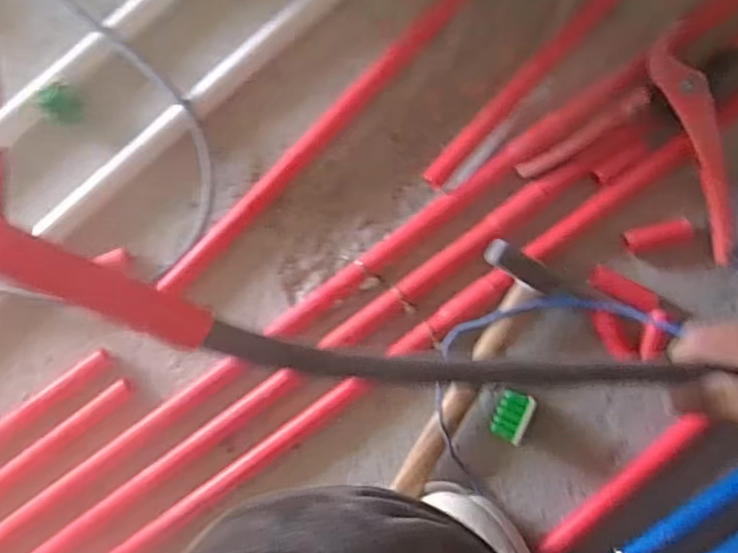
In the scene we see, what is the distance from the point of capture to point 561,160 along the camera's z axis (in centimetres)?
56.7

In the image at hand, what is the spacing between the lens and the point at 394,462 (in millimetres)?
591

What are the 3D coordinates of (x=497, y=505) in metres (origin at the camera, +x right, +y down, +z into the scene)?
(0.118, 0.210, 0.578)

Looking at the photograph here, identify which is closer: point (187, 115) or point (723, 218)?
point (723, 218)

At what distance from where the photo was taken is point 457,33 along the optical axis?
24.51 inches

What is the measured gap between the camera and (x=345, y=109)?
59.5cm

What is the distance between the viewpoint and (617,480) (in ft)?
1.825

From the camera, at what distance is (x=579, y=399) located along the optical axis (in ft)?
1.884

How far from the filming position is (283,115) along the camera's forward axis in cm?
61.8

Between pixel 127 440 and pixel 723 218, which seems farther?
pixel 127 440

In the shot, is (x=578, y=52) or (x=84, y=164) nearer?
(x=578, y=52)

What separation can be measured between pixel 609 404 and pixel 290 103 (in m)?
0.416

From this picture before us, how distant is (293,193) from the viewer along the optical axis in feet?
1.995

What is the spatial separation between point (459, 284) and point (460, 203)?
0.078 metres

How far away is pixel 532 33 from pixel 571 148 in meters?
0.134

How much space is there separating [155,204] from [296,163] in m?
0.147

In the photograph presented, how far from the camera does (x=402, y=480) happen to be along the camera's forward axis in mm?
565

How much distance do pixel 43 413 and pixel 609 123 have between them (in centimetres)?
60.0

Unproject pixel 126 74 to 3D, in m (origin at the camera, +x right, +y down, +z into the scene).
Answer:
(-0.241, -0.201, 0.628)

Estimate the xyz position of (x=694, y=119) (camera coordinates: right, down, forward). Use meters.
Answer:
(0.277, -0.134, 0.535)
